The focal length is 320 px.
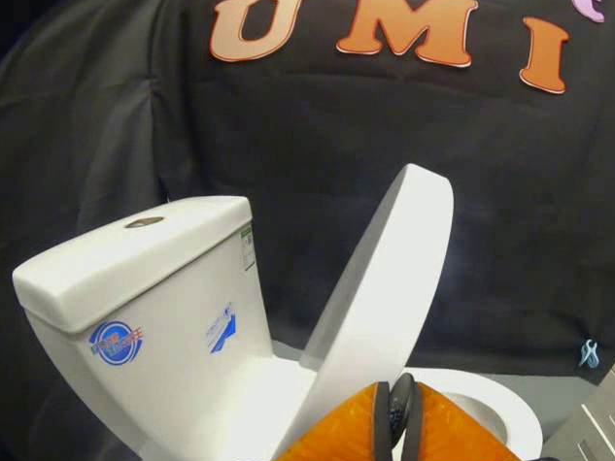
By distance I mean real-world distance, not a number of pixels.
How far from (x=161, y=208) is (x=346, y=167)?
62.2cm

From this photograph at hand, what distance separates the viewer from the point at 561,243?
83.8 centimetres

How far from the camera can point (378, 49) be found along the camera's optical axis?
0.795 m

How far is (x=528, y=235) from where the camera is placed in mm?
865

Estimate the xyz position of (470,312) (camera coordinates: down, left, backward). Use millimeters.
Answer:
(345, -584, -1009)

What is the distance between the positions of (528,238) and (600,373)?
3.318 feet

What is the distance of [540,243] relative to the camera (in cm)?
86.0

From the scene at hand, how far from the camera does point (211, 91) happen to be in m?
0.971

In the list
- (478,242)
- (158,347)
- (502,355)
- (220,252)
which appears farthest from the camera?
(502,355)

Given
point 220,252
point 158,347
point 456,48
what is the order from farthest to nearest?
point 456,48
point 220,252
point 158,347

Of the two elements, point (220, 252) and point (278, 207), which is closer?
point (220, 252)

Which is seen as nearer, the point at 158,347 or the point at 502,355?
the point at 158,347

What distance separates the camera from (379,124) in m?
0.875

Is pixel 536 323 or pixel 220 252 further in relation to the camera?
pixel 536 323

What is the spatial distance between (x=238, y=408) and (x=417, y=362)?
0.940 meters

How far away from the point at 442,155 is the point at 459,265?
1.383 ft

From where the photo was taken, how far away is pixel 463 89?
77.7cm

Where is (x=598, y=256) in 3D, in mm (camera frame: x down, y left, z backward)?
(83, -1048, -799)

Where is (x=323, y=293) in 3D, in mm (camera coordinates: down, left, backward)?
(260, -51, -1132)

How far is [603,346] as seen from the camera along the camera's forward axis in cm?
87.6

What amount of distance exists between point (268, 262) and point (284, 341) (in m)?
0.419

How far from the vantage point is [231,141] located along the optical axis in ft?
3.321

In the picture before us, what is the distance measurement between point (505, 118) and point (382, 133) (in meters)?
0.385
